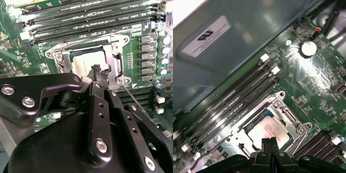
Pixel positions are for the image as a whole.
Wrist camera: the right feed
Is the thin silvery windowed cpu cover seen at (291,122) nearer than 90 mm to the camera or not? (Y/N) N
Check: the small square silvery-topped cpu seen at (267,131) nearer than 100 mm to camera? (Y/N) N
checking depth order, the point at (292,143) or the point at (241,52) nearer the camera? point at (241,52)
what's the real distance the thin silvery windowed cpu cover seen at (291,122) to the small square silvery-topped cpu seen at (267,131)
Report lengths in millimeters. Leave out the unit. 33
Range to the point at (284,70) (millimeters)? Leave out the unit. 192
